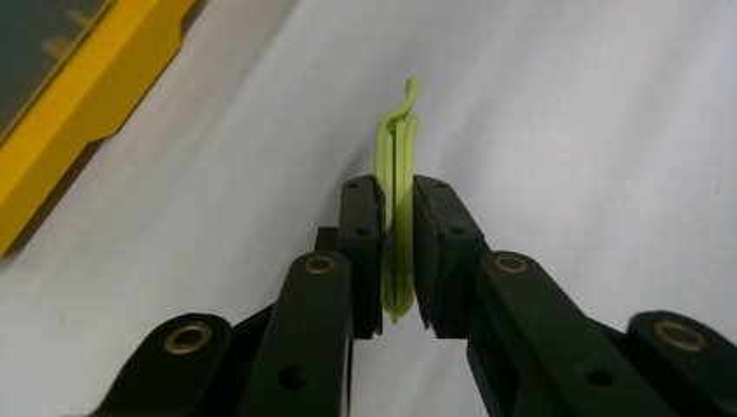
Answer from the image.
[request] The thin green clip located at 398,209 and the spot at pixel 444,35: which is further from the camera?
[reply] spot at pixel 444,35
[request] What distance is the spot at pixel 404,320 from the camera at? (in centimeters) Digits only.
[reply] 13
[request] What's the straight distance from the spot at pixel 732,188 over to the thin green clip located at 398,209? (in centimeters) Digits only.
[reply] 13
[request] quick q: the spot at pixel 644,268 under 6 centimetres from the cam?
[reply] no
[request] From this vantage point, how far off is the spot at pixel 59,318? (in centimeters) Digits only.
[reply] 15
[request] Estimate the distance from the camera to the spot at pixel 732,188. (in centimeters) Digits only.
[reply] 13
[request] How far is the spot at pixel 494,395 from where the picture was taken? (in centimeters) Digits only.
[reply] 7
